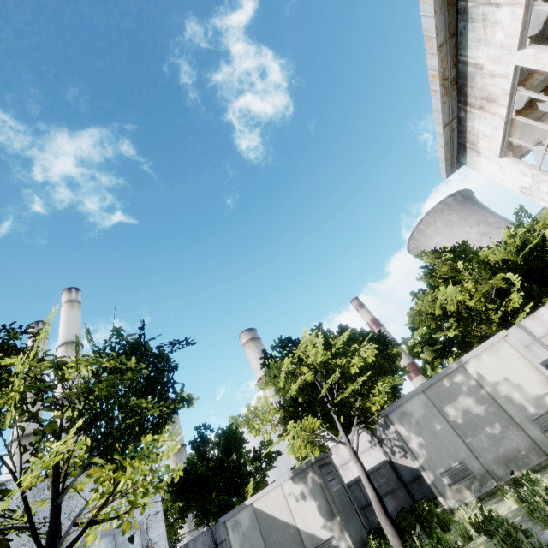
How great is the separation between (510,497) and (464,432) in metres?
2.69

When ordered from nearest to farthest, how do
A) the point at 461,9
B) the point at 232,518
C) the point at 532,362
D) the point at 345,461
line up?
the point at 461,9 → the point at 532,362 → the point at 232,518 → the point at 345,461

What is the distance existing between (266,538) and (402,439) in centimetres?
712

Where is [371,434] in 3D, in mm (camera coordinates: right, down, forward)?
(5010, 8276, 14125)

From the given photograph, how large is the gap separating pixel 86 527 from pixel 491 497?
1163 centimetres

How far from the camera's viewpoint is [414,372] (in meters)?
68.9

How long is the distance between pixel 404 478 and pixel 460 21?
17.6 m

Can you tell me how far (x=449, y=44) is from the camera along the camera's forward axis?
8570 millimetres

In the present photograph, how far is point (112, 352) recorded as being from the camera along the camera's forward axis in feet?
27.1

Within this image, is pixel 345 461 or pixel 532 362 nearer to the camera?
pixel 532 362

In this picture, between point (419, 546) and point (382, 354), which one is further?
point (382, 354)

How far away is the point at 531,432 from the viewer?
871 centimetres

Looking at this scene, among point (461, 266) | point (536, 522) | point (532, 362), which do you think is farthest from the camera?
point (461, 266)

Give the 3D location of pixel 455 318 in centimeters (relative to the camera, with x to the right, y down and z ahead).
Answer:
(1055, 261, 1588)

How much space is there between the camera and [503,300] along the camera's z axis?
46.9ft

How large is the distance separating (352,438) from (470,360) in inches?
210

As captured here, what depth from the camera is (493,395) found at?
9.49 metres

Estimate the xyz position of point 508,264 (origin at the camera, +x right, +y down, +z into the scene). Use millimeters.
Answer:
(13902, -585, 16266)

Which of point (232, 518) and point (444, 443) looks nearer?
point (444, 443)

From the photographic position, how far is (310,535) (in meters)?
10.7

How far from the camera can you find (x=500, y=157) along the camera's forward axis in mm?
10453

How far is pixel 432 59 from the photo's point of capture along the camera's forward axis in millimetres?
8883

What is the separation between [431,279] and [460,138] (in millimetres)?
8374
